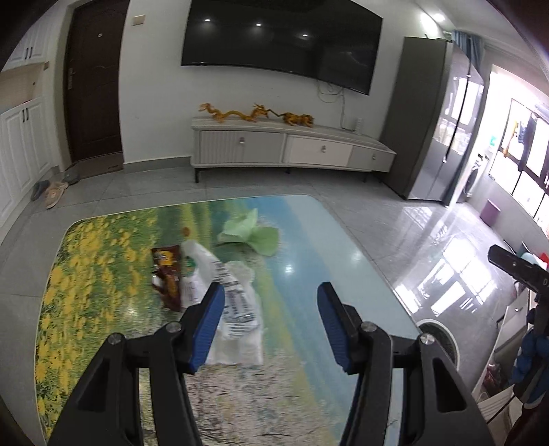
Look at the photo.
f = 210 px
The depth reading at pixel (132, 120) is 1163 mm.
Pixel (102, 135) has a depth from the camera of 1510 mm.
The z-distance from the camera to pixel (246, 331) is 218 mm.
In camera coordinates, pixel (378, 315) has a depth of 272 mm.
